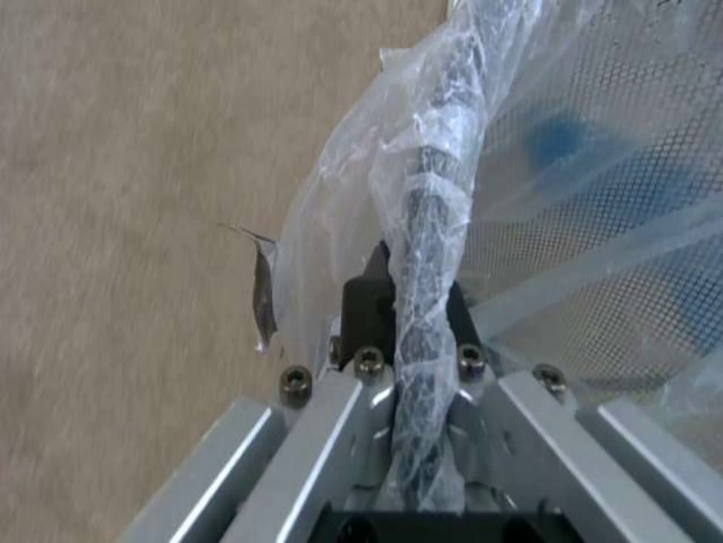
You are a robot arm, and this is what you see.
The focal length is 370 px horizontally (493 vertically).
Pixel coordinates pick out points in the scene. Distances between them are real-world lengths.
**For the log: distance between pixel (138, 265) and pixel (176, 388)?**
Around 101 millimeters

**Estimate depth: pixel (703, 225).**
Around 191 millimeters

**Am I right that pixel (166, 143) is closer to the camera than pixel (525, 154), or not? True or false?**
False

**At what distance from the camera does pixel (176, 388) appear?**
Around 362 millimeters

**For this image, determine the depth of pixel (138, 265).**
Around 369 millimeters

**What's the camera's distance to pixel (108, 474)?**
Around 340 millimeters

